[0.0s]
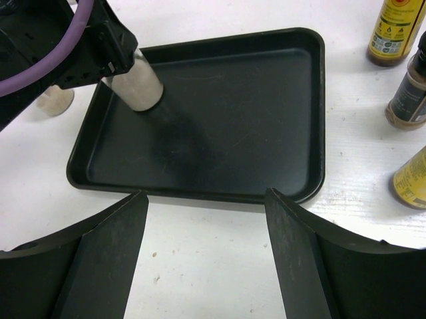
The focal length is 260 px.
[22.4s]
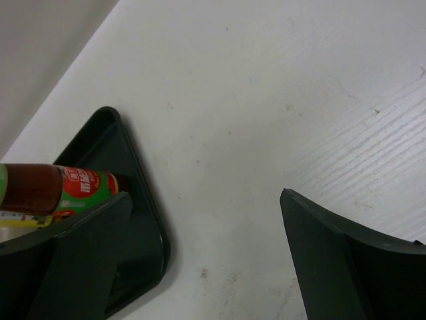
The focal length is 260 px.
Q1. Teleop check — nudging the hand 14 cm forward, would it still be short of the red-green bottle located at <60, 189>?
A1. nope

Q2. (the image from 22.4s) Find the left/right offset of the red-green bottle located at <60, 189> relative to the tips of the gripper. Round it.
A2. 15 cm to the left

